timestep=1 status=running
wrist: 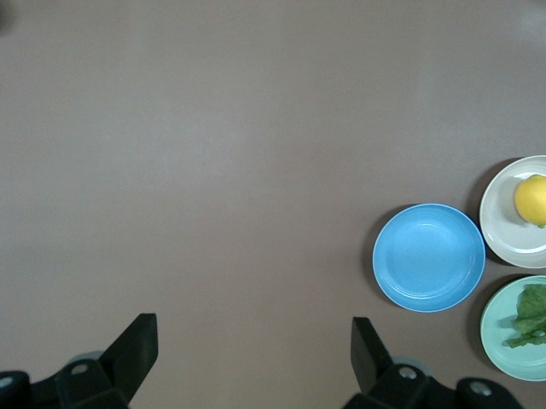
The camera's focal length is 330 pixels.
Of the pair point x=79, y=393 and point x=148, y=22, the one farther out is point x=148, y=22.
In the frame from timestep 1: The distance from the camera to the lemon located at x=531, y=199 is 53.5 centimeters.
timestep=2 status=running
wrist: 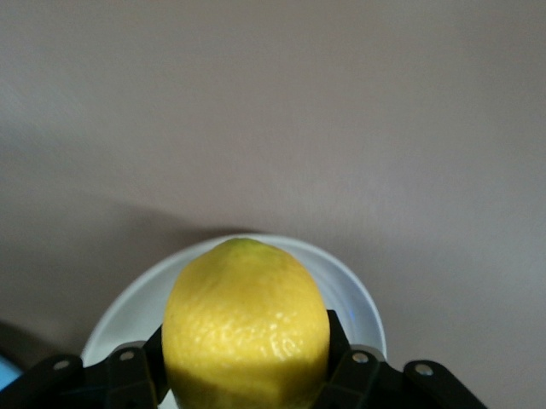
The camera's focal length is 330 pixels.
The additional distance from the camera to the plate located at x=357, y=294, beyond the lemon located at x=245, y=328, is 11.1 centimeters.
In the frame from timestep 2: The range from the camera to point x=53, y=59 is 17.7 centimeters.
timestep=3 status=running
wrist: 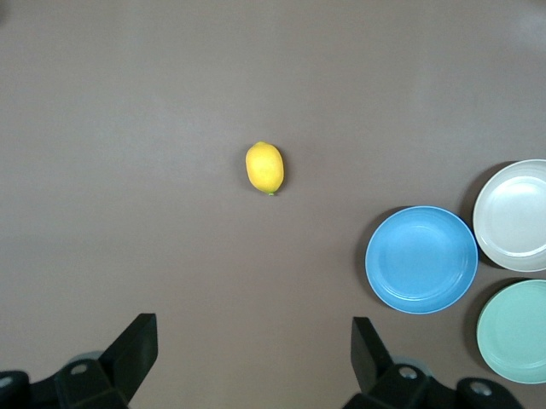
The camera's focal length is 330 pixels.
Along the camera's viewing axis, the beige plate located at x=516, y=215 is 57.0 centimeters out.
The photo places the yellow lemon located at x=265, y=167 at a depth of 54.9 centimeters.
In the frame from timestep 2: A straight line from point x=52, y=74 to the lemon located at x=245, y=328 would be 17.3 centimeters long.
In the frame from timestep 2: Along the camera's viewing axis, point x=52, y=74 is 17.7 centimeters out.
